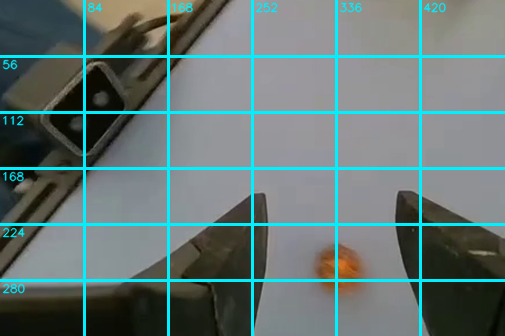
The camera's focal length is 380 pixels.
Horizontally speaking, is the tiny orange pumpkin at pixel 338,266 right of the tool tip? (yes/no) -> yes
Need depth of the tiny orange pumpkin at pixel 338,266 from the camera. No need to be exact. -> The distance from the camera to the tiny orange pumpkin at pixel 338,266 is 20 cm.
